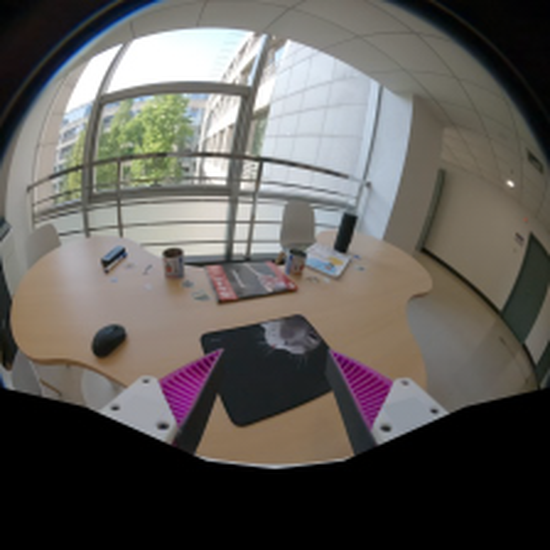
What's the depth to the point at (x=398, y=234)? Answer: 92.1 inches
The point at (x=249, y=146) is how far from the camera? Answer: 69.8 inches
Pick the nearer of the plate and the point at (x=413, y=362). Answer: Not found
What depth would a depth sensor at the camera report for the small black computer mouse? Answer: 14.1 inches
